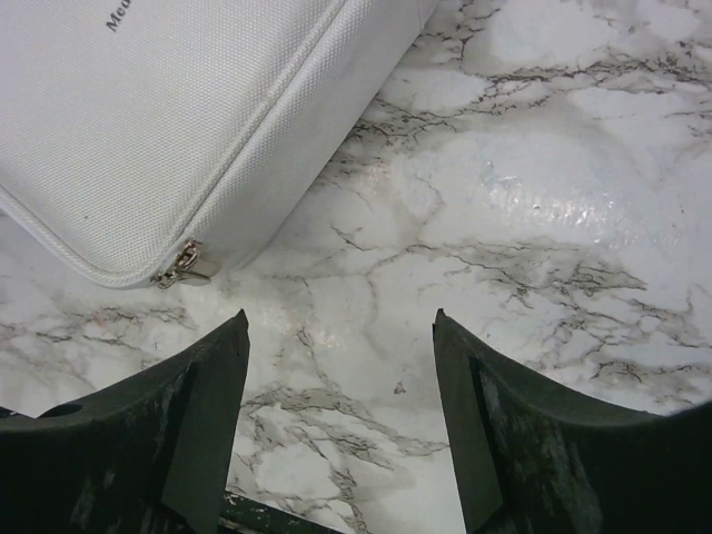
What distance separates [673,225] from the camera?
239 mm

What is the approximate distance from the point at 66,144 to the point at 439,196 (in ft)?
0.639

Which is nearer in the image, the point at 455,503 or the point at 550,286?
the point at 550,286

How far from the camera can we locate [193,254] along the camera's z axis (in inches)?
7.82

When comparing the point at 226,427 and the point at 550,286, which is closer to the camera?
the point at 226,427

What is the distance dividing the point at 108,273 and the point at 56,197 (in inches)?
1.74

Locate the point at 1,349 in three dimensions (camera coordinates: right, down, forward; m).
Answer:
(-0.273, 0.062, 0.330)

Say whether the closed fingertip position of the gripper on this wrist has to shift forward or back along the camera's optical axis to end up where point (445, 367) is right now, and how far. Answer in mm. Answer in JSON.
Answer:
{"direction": "back", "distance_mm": 18}

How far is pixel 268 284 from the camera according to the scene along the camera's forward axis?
0.286 meters

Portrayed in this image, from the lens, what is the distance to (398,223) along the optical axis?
10.50 inches

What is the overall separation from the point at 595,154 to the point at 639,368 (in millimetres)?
125

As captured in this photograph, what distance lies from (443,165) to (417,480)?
0.649 feet

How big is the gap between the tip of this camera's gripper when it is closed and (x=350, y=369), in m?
0.138

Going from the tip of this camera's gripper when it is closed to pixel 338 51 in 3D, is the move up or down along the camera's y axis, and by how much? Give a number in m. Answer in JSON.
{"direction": "up", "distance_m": 0.110}

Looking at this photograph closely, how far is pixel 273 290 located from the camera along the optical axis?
0.936 ft

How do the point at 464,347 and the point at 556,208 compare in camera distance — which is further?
the point at 556,208

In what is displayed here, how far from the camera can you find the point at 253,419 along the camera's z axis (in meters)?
0.295

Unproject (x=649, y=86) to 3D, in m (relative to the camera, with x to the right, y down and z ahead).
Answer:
(0.159, -0.100, 0.236)

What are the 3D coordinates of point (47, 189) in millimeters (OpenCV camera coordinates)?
(-148, -38, 205)

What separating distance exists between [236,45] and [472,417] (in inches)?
6.70

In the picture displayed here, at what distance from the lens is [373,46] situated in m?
0.207

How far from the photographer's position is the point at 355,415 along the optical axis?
0.924 feet

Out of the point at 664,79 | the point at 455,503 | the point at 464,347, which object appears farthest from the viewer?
the point at 455,503

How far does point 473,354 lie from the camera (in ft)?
0.348

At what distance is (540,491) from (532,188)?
216 mm

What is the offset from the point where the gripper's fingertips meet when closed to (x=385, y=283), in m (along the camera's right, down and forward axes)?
(0.022, -0.011, 0.122)

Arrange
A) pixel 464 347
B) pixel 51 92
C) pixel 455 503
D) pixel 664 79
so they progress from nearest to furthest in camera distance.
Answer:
1. pixel 464 347
2. pixel 51 92
3. pixel 664 79
4. pixel 455 503
